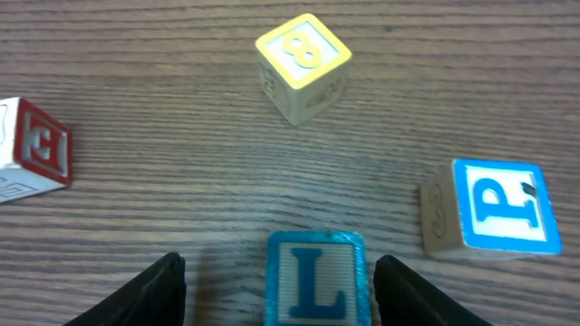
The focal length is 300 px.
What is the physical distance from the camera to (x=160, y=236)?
0.123m

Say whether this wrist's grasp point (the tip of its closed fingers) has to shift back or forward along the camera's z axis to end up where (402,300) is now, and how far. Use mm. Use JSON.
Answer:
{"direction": "back", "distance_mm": 21}

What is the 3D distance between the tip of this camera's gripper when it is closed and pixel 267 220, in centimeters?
3.3

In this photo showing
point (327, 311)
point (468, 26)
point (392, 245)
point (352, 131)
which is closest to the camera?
point (327, 311)

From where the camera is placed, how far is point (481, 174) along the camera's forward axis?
9.8cm

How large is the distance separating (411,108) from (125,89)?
5.76 inches

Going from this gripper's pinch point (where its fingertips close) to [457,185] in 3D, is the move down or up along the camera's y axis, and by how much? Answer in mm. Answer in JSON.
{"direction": "up", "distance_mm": 27}

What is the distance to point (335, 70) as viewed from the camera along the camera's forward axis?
118 millimetres

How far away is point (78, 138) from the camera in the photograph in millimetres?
141

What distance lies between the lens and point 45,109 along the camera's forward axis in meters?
0.147

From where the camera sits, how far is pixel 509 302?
11.2 cm

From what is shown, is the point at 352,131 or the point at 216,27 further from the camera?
the point at 216,27

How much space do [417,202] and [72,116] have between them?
0.555 feet

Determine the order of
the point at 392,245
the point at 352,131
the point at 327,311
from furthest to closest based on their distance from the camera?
the point at 352,131, the point at 392,245, the point at 327,311

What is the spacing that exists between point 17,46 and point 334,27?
178 millimetres

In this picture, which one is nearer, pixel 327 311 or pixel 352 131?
pixel 327 311

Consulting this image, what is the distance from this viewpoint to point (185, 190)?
0.429 ft

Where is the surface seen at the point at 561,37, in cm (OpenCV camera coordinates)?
(15.1, -6.8, 16.1)

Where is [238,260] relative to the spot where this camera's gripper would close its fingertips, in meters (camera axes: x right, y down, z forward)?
(-0.019, 0.005, 0.025)

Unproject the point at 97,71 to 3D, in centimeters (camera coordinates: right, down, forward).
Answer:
(-10.2, -4.9, 15.6)

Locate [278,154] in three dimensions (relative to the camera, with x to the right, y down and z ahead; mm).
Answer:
(-4, -3, 137)

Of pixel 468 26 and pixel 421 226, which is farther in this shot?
pixel 468 26

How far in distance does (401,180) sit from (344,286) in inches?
2.47

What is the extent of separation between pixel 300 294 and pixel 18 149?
113 millimetres

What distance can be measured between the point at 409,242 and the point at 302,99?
2.89 inches

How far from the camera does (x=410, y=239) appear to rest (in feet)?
0.397

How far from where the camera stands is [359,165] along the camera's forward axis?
0.134 metres
